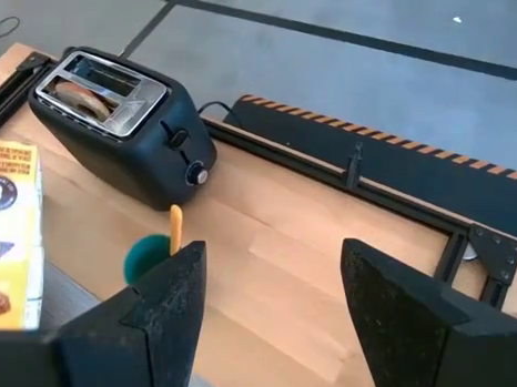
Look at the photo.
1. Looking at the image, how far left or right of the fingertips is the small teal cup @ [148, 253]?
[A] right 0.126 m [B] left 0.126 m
B
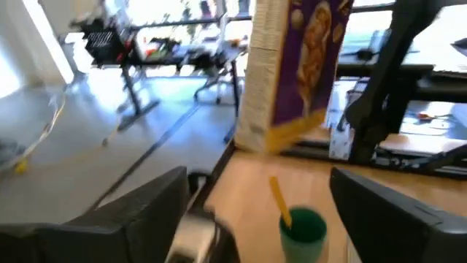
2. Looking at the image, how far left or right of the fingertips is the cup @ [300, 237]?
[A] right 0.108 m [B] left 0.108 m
A
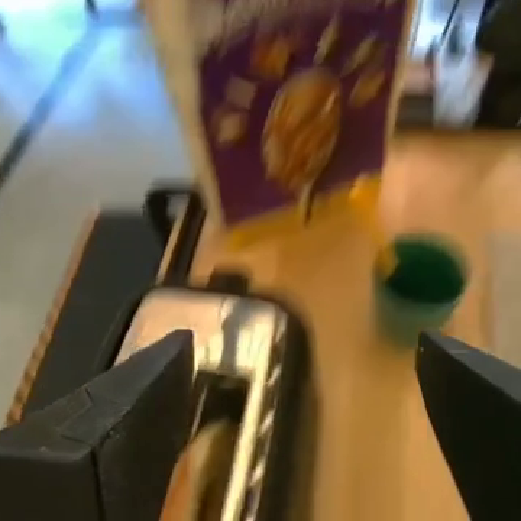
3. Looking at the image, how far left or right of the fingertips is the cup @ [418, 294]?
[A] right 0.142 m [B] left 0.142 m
A
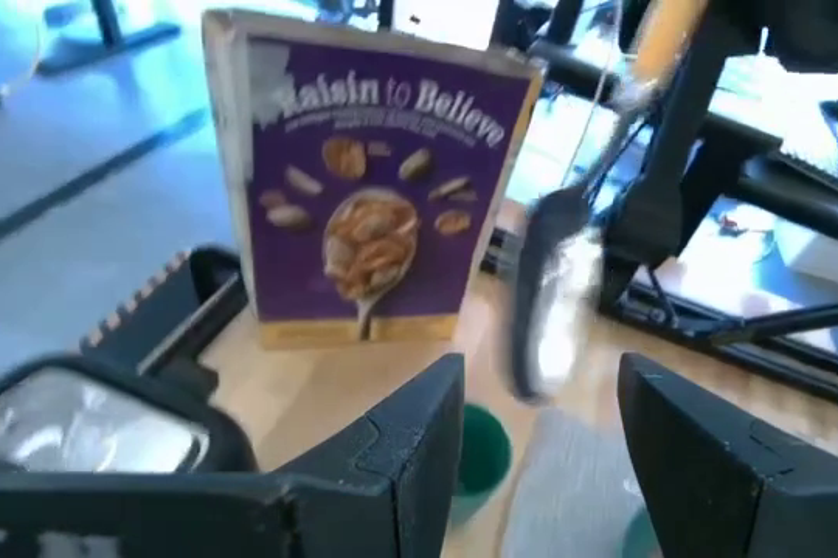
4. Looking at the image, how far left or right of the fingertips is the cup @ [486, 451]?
Left 0.016 m
